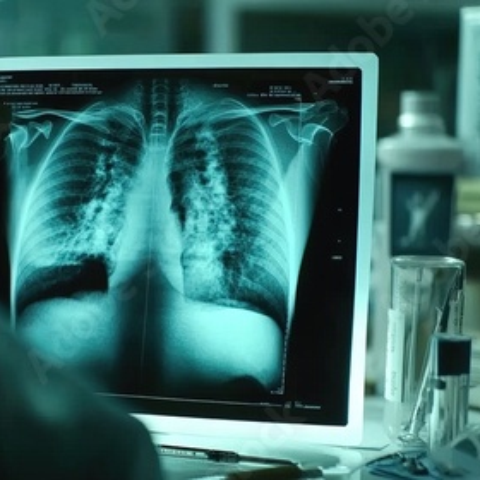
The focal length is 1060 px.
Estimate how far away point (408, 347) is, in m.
1.03
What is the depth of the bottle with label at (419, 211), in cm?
127.3
